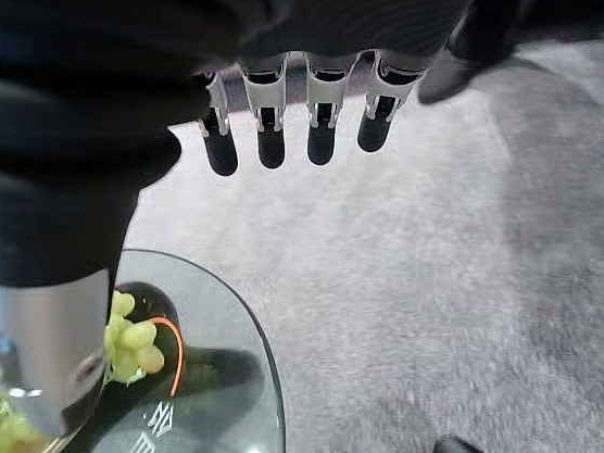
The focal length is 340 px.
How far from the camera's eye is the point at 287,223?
2.839ft

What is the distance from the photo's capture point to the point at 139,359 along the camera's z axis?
1.021 feet

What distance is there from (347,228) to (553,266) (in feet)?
1.31

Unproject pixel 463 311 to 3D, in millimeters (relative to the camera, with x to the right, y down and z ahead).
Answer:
(300, 159, 638)

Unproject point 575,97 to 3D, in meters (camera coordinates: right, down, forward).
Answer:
(0.655, -0.309, 0.851)

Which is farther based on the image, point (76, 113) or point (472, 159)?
point (472, 159)

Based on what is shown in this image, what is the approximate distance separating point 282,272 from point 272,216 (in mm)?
169

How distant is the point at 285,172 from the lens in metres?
0.97

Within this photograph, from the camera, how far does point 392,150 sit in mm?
917

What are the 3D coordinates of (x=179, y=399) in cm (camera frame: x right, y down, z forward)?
(-10.7, 15.2, 29.4)

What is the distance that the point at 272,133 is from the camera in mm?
186

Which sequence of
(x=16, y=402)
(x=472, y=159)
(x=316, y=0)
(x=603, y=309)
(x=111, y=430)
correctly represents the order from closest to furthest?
(x=316, y=0), (x=16, y=402), (x=111, y=430), (x=603, y=309), (x=472, y=159)

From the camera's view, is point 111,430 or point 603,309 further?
point 603,309

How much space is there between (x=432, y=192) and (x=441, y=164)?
0.09 metres

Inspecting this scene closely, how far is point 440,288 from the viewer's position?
0.67 metres

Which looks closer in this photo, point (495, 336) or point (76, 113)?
point (76, 113)

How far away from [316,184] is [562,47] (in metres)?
0.76

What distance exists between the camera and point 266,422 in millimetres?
263

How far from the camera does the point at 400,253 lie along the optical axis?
2.420 feet

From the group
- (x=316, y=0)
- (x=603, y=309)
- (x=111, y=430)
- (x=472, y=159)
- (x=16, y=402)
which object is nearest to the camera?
(x=316, y=0)

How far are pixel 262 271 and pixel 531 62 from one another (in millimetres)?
910

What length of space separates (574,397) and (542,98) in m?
0.70

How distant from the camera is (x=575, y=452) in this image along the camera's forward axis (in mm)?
483
